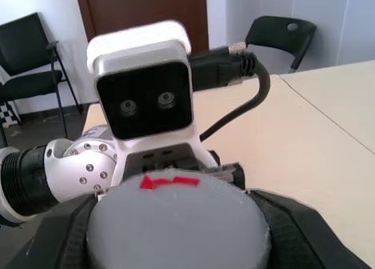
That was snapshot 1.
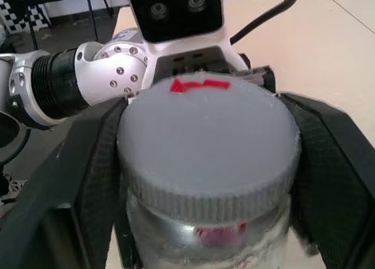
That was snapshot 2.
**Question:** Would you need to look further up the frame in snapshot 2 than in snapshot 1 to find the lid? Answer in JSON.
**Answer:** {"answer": "yes"}

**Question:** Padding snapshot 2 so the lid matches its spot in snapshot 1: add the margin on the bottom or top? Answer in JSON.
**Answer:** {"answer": "top"}

